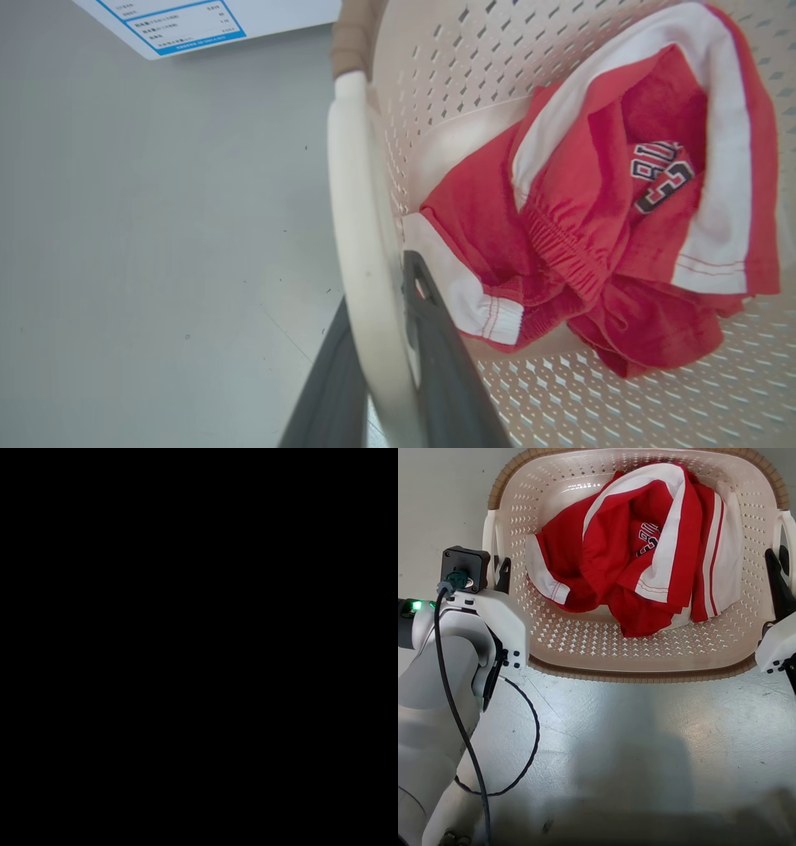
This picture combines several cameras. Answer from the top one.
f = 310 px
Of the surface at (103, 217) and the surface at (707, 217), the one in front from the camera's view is the surface at (707, 217).
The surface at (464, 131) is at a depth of 8 in.
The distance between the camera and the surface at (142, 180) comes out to 10 in.
